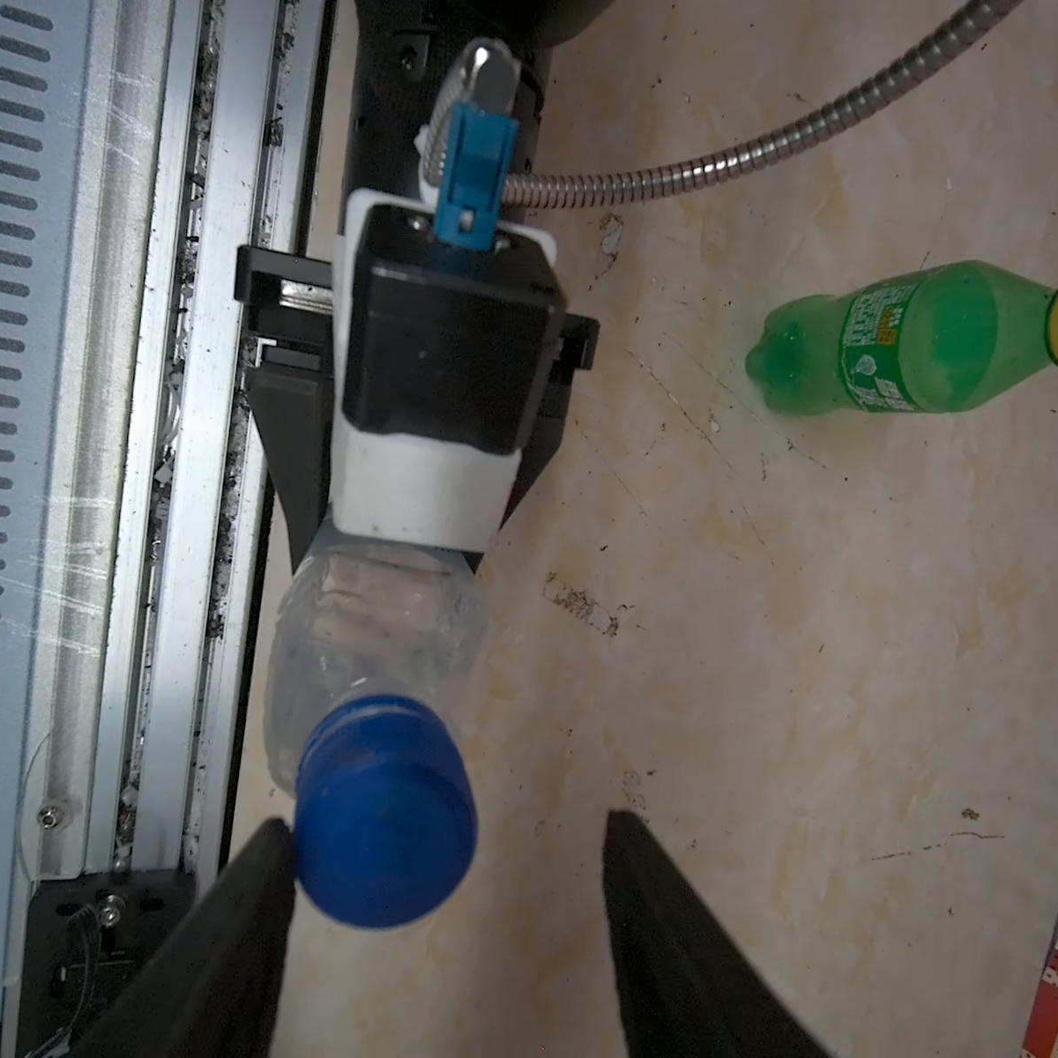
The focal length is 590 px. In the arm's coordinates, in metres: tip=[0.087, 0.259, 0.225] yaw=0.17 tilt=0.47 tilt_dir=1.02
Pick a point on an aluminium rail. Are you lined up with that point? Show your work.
Aluminium rail: at (113, 458)
Where the gripper would land: (451, 848)
Gap right in the picture ≈ -0.089 m
Gap up in the picture ≈ 0.055 m
Picture right, in the arm's axes = (cos(yaw), sin(yaw)) = (cos(0.17), sin(0.17)) = (0.986, 0.169)
Picture up, in the arm's axes = (-sin(yaw), cos(yaw)) = (-0.169, 0.986)
Move = gap right × picture right + gap up × picture up = -0.089 × (0.986, 0.169) + 0.055 × (-0.169, 0.986) = (-0.097, 0.039) m
Target = tip + move = (0.087, 0.259) + (-0.097, 0.039) = (-0.010, 0.298) m
Length of the move = √((-0.097)² + 0.039²) = 0.105 m
Lined up (within 0.02 m)? 0.105 ≥ 0.02, so no
